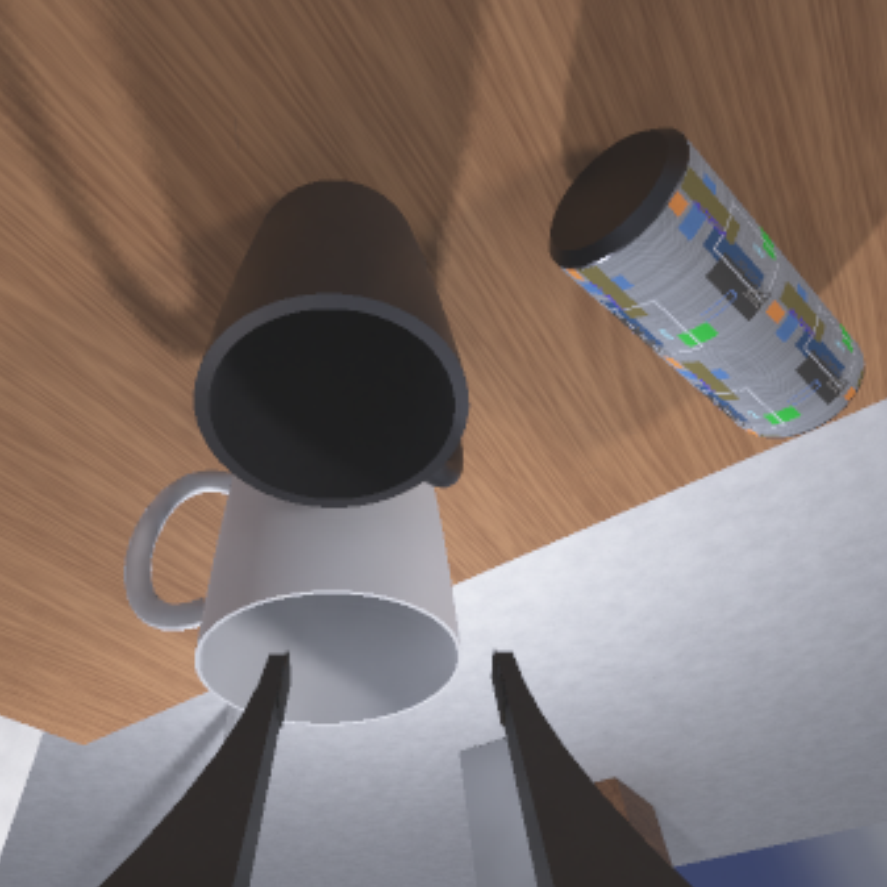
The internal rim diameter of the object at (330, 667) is 92 mm.
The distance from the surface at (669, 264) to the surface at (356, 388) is 115 mm.
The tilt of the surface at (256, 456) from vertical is 2°.
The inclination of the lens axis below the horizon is 47°.
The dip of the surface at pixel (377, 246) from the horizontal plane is 86°.
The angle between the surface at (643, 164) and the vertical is 0°.
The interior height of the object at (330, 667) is 116 mm.
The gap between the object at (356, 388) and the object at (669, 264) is 43 mm.
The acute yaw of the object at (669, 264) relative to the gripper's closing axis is 40°.
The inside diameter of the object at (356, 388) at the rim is 69 mm.
